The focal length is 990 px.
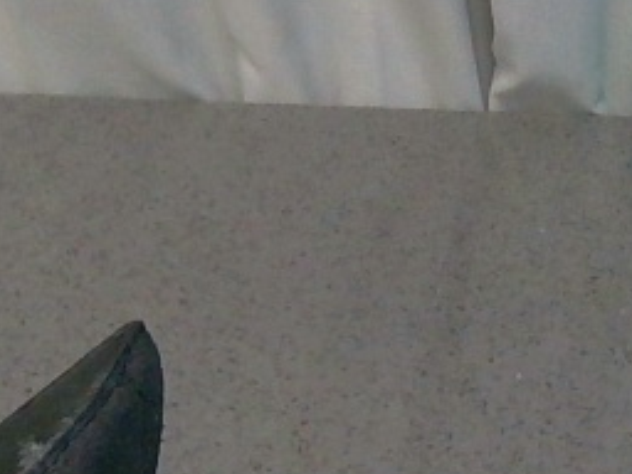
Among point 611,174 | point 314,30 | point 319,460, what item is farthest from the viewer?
point 314,30

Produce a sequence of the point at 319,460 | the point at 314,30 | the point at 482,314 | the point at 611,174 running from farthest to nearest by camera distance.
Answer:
the point at 314,30, the point at 611,174, the point at 482,314, the point at 319,460

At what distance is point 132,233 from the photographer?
1.841 ft

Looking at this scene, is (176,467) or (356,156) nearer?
(176,467)

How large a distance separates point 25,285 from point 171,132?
0.15 m

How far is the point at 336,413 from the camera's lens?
44.2 cm

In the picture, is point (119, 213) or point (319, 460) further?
point (119, 213)

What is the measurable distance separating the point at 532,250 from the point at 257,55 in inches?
9.24

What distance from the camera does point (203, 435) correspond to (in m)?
0.44

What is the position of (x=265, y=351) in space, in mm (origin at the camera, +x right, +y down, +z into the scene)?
(-22, 53, 477)

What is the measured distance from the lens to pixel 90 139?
2.111ft

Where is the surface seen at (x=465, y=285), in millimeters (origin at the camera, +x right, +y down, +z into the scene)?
(77, 25, 505)

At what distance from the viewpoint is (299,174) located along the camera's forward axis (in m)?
0.60

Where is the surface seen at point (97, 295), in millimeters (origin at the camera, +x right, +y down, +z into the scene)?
(-108, 28, 521)

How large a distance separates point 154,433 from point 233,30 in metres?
0.56

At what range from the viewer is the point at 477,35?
61.2 cm

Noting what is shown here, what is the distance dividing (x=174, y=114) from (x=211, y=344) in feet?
0.73

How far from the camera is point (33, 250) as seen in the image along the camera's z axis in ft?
1.82

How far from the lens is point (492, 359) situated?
1.512 feet

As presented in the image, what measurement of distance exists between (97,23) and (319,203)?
0.639 ft

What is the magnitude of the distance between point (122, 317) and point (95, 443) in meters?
0.43

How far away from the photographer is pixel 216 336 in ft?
1.60
